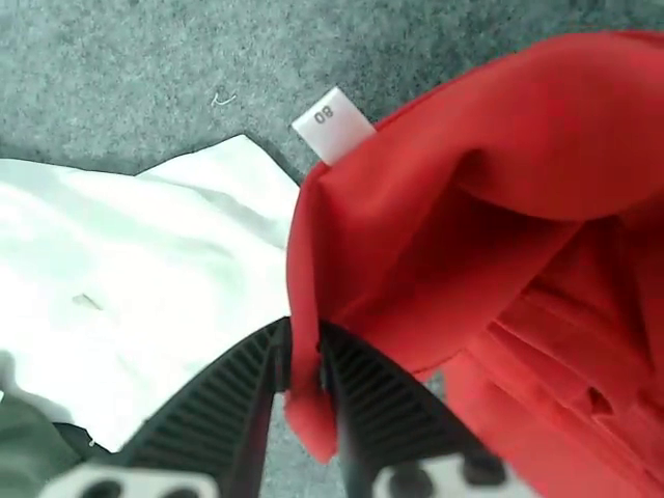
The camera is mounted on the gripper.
Query: How much is the distance from the flat white cloth at 135,280 to the grey felt table at 125,62, in inches? Reply in plain English.
Result: approx 3.6 in
Query: how far point 449,244 from point 45,173
Report lengths in inches. Reply in plain English.
Result: Roughly 6.7 in in a straight line.
Query: Is point 449,244 further back in the scene than the grey felt table at 125,62?
Result: no
Query: From the camera, how far is point 171,35, in inches? Reply in plain English.
Result: Close to 7.4 in.
Query: Need depth of the flat white cloth at 135,280 from the camera. Report lengths in inches. Reply in plain English.
Result: It's 7.4 in away.
Query: distance camera point 435,167
Report lengths in inches. Reply in plain English.
Result: About 5.3 in.
